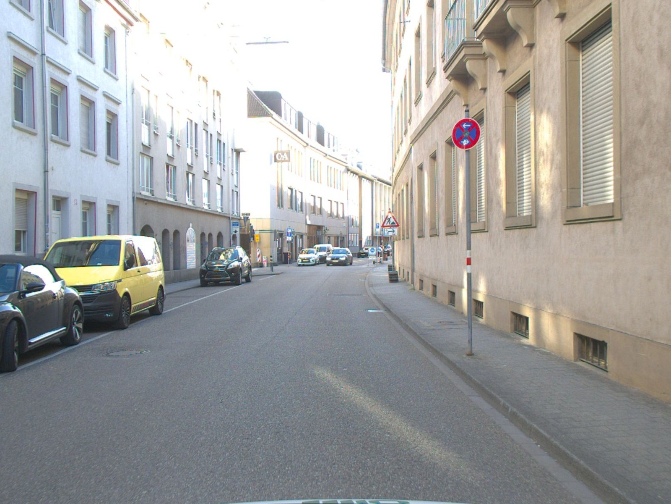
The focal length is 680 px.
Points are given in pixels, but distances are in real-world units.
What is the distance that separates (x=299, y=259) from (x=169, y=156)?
30.9 m

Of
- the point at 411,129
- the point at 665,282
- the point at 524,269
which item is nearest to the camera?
the point at 665,282

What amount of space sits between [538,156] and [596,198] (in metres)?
1.80

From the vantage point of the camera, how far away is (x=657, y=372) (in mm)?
6662

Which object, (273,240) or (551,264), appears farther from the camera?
(273,240)

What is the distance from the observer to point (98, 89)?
22012 millimetres

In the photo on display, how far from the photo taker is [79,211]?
20440 mm

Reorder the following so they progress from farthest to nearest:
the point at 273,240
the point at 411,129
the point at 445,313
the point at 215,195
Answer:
the point at 273,240 > the point at 215,195 > the point at 411,129 > the point at 445,313

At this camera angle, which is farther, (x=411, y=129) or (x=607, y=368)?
(x=411, y=129)

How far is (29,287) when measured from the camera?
32.9 ft

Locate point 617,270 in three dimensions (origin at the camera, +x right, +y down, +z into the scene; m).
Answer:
(3.10, 0.19, 7.52)

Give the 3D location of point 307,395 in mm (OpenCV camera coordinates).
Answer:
(-299, 1452, 7216)

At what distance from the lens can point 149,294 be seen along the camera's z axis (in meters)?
15.6

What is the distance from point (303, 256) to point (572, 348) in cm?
5229

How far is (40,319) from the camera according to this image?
967 cm

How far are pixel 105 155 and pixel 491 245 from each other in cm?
1499

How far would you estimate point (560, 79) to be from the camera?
29.9ft

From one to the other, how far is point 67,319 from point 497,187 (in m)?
7.68

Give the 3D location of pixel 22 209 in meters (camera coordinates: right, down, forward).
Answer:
(-8.04, -1.04, 17.23)

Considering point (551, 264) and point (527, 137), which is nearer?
point (551, 264)

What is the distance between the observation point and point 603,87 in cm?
826

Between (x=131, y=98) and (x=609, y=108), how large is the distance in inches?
828

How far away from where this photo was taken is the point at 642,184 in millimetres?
6930
